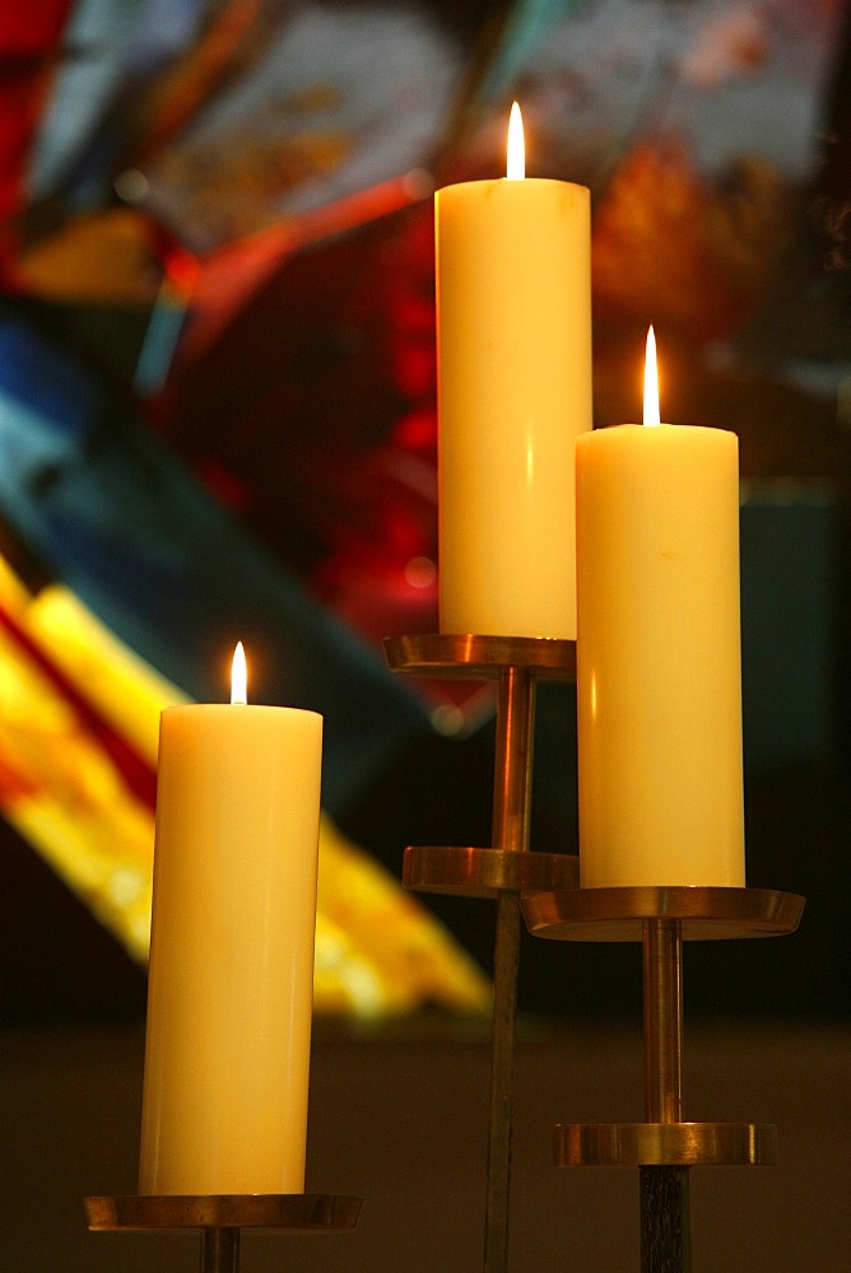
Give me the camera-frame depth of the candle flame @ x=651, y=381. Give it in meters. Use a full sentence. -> The camera sees the candle flame @ x=651, y=381 at a depth of 1.32 metres.
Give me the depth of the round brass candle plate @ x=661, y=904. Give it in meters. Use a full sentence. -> The camera sees the round brass candle plate @ x=661, y=904 at a depth of 1.18 metres.
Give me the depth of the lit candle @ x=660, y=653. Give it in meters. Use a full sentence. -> The camera sees the lit candle @ x=660, y=653 at a depth of 1.22 metres.
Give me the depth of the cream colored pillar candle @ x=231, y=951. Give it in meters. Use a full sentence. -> The camera sees the cream colored pillar candle @ x=231, y=951 at a depth of 1.25 metres.
